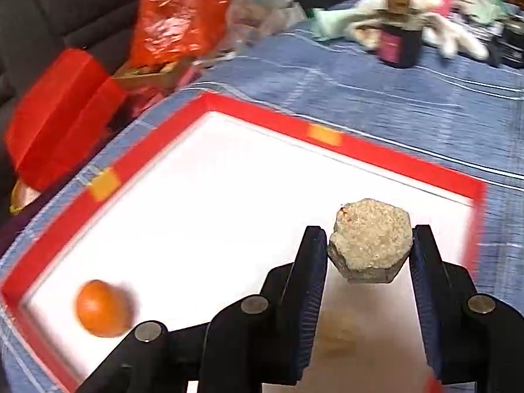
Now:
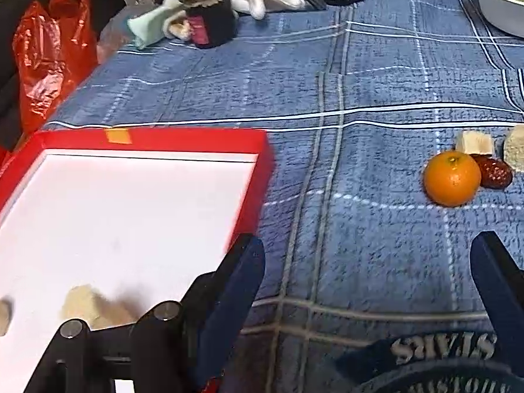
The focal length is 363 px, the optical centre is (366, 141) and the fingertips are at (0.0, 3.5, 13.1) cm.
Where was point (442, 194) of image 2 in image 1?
out of view
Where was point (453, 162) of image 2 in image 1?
out of view
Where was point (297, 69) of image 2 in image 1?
[489, 125]
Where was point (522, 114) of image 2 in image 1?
out of view
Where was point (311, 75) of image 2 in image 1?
[505, 137]
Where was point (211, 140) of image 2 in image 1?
[432, 173]
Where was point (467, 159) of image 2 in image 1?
out of view
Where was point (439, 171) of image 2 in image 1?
out of view
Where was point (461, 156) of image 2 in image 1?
out of view
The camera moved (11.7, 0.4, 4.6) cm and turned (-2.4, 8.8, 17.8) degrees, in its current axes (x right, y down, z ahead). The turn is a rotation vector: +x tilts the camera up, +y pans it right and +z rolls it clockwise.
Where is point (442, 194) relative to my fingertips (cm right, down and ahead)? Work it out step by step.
Same point in image 1: out of view, so can't triangulate
Depth by eye: about 20.2 cm
Right of the camera: about 4.3 cm
Down from the camera: about 3.1 cm
Offset = (right, down, depth) - fingertips = (4.3, 3.1, 20.2) - (0.0, 3.5, 13.1) = (4.3, -0.4, 7.1) cm
Between the fingers? no
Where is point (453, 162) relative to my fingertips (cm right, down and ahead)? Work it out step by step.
Same point in image 1: out of view, so can't triangulate
Depth by eye: about 20.3 cm
Right of the camera = (x - centre x) * depth / focal length = (453 - 366) * 20.3 / 363 = 4.9 cm
Down from the camera = (y - centre y) * depth / focal length = (162 - 141) * 20.3 / 363 = 1.2 cm
Offset = (right, down, depth) - fingertips = (4.9, 1.2, 20.3) - (0.0, 3.5, 13.1) = (4.9, -2.3, 7.2) cm
Between the fingers? no
